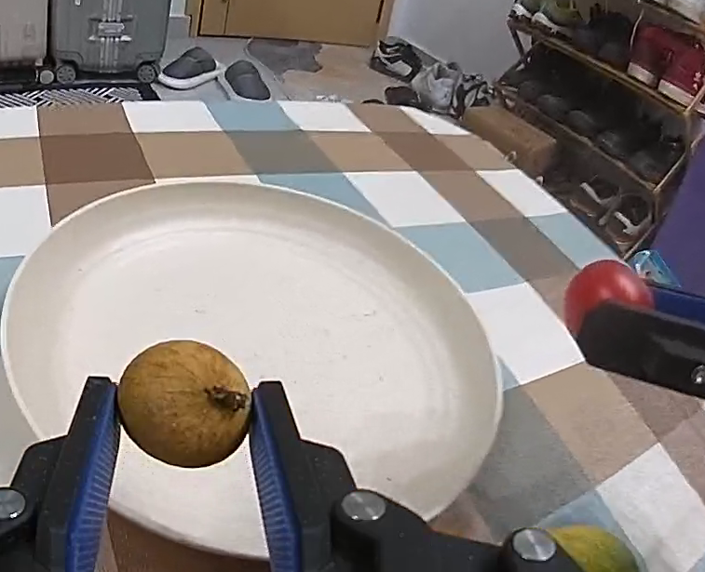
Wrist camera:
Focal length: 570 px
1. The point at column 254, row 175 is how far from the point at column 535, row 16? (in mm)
1761
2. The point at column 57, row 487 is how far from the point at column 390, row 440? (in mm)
196
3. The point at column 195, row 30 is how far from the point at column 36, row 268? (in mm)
2460
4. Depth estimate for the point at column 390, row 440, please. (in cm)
25.6
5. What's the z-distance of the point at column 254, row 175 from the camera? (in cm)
41.6
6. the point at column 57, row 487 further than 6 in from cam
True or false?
false
